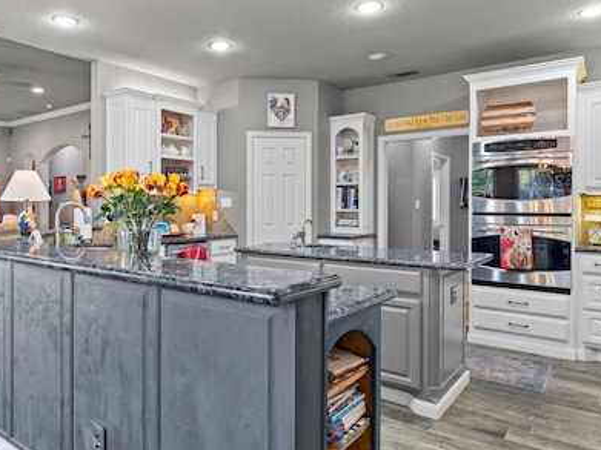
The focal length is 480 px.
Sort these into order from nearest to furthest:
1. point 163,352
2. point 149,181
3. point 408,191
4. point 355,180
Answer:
point 163,352 < point 149,181 < point 355,180 < point 408,191

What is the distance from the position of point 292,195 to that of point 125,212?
12.2 ft

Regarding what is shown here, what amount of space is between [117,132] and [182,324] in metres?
3.64

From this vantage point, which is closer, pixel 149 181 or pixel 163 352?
pixel 163 352

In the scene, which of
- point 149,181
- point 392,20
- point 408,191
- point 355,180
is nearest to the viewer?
point 149,181

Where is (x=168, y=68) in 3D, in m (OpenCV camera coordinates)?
(-1.46, -1.72, 5.04)

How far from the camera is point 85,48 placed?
14.0ft

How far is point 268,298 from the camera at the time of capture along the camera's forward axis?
1.34 meters

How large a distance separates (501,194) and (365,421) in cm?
328

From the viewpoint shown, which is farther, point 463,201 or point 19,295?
point 463,201

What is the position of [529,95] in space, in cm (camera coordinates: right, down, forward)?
(216, -126, 497)

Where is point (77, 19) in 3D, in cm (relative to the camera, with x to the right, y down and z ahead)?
(-177, -164, 352)

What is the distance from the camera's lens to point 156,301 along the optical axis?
1.66 m

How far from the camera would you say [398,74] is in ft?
18.4

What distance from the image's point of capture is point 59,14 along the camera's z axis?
11.2 feet

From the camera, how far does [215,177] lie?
5.84 m

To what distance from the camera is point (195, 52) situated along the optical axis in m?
4.54

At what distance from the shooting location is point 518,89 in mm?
4962

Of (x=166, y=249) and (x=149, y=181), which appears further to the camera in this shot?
(x=166, y=249)

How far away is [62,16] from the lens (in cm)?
345

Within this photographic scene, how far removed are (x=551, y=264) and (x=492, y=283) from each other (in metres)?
0.48

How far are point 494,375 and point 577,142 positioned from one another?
2123 mm

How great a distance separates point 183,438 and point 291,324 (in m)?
0.60
